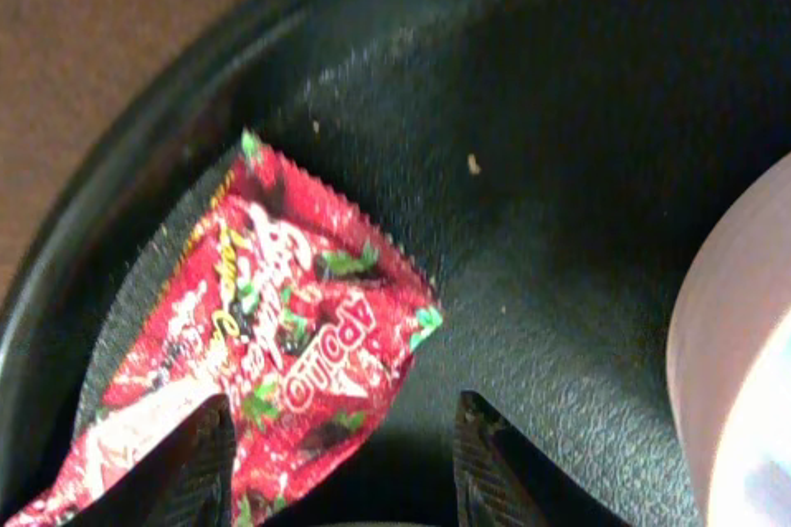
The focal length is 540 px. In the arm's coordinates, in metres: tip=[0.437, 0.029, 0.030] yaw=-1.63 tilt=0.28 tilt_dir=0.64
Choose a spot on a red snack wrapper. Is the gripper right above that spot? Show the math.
Red snack wrapper: at (293, 318)
Going straight down, the gripper lands at: (359, 376)
Error right in the image ≈ -0.014 m
Error up in the image ≈ 0.012 m
Image right, in the arm's axes = (cos(yaw), sin(yaw)) = (cos(-1.63), sin(-1.63)) = (-0.059, -0.998)
Image up, in the arm's axes = (-sin(yaw), cos(yaw)) = (0.998, -0.059)
Move = error right * image right + error up * image up = -0.014 * (-0.059, -0.998) + 0.012 * (0.998, -0.059) = (0.013, 0.013) m
Target = tip + move = (0.437, 0.029) + (0.013, 0.013) = (0.450, 0.042) m
Distance to move = sqrt(0.013^2 + 0.013^2) = 0.018 m
Lined up (within 0.02 m)? 0.018 < 0.02, so yes
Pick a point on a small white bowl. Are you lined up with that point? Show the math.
Small white bowl: at (770, 356)
Going straight down, the gripper lands at: (359, 376)
Error right in the image ≈ 0.056 m
Error up in the image ≈ 0.026 m
Image right, in the arm's axes = (cos(yaw), sin(yaw)) = (cos(-1.63), sin(-1.63)) = (-0.059, -0.998)
Image up, in the arm's axes = (-sin(yaw), cos(yaw)) = (0.998, -0.059)
Move = error right * image right + error up * image up = 0.056 * (-0.059, -0.998) + 0.026 * (0.998, -0.059) = (0.023, -0.057) m
Target = tip + move = (0.437, 0.029) + (0.023, -0.057) = (0.460, -0.028) m
Distance to move = sqrt(0.023^2 + (-0.057)^2) = 0.061 m
Lined up (within 0.02 m)? 0.061 >= 0.02, so no
